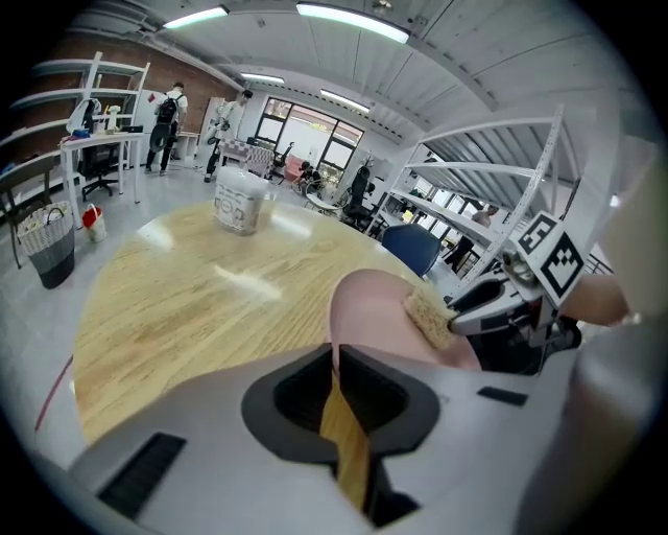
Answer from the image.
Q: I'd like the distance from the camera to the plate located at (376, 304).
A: 18.1 cm
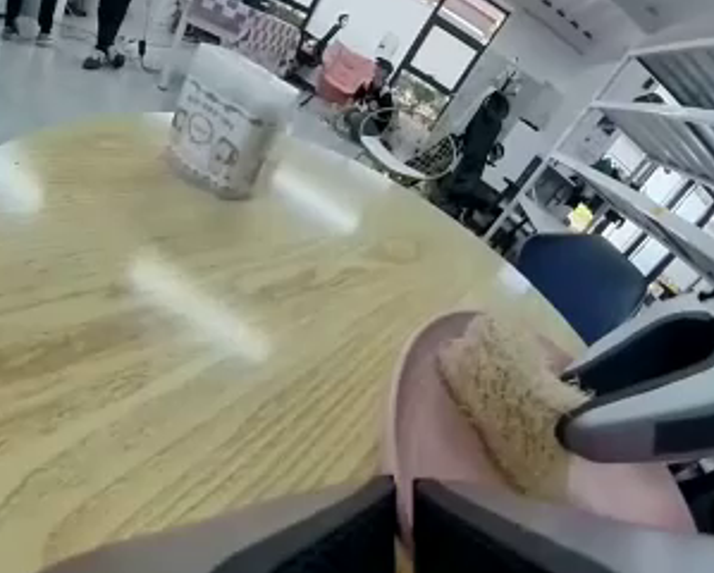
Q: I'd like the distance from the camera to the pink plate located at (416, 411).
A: 15.4 cm
